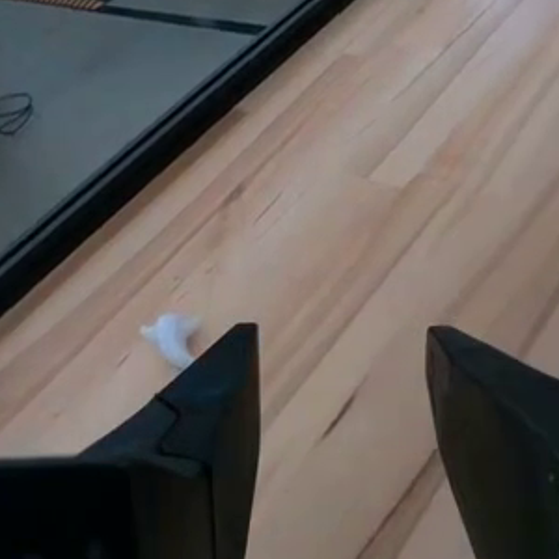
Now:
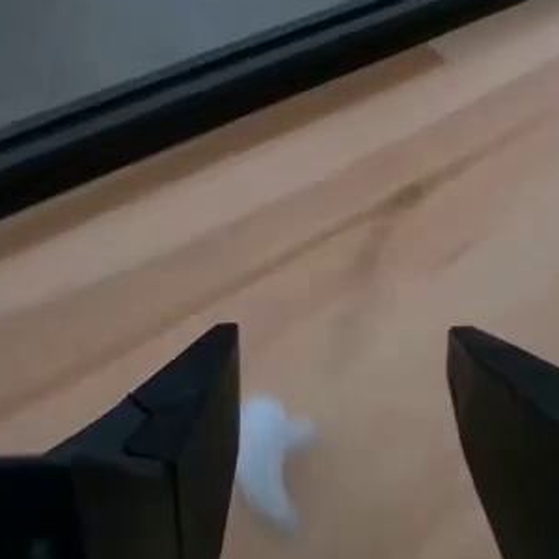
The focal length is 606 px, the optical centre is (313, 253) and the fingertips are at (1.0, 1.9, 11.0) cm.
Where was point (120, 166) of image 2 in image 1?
[81, 243]
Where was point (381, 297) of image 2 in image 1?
[228, 249]
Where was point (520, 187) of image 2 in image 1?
[299, 162]
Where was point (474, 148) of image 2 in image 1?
[269, 153]
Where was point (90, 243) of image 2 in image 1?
[68, 290]
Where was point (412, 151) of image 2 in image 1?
[235, 169]
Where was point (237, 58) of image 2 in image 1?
[129, 154]
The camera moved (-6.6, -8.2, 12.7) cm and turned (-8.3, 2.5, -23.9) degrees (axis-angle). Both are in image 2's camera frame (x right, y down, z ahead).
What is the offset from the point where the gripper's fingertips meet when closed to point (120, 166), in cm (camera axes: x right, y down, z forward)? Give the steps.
Same point in image 1: (81, 243)
Lens distortion: small
With the camera's turn undone = (81, 243) rotated by (8.3, -2.5, 23.9) degrees = (88, 52)
Shift in y = 52 - 166 = -114 px
Pixels from centre = 52 - 253 = -201 px
Depth = (focal length * move down - pixels from centre * move ahead) / shift = (606 * (-8.2) - (-201) * 12.7) / (-114) = (-4969.2 - (-2552.7)) / (-114) = -2416.5 / (-114) = 21.2 cm
Right of the camera = (x - centre x) * depth / focal length = (120 - 313) * 21.2 / 606 = -6.8 cm
Down from the camera = (y - centre y) * depth / focal length = (166 - 253) * 21.2 / 606 = -3.0 cm
Offset = (right, down, depth) - fingertips = (-6.8, -3.0, 21.2) - (1.0, 1.9, 11.0) = (-7.8, -4.9, 10.2) cm
Between the fingers? no
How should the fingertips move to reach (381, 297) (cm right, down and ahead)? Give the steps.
Same point in image 1: (228, 249)
Lens distortion: small
With the camera's turn undone = (228, 249) rotated by (8.3, -2.5, 23.9) degrees = (228, 122)
Shift in y = 122 - 297 = -175 px
Pixels from centre = 122 - 253 = -131 px
Depth = (focal length * move down - pixels from centre * move ahead) / shift = (606 * (-8.2) - (-131) * 12.7) / (-175) = (-4969.2 - (-1663.7)) / (-175) = -3305.5 / (-175) = 18.9 cm
Right of the camera = (x - centre x) * depth / focal length = (381 - 313) * 18.9 / 606 = 2.1 cm
Down from the camera = (y - centre y) * depth / focal length = (297 - 253) * 18.9 / 606 = 1.4 cm
Offset = (right, down, depth) - fingertips = (2.1, 1.4, 18.9) - (1.0, 1.9, 11.0) = (1.1, -0.5, 7.9) cm
Between the fingers? no
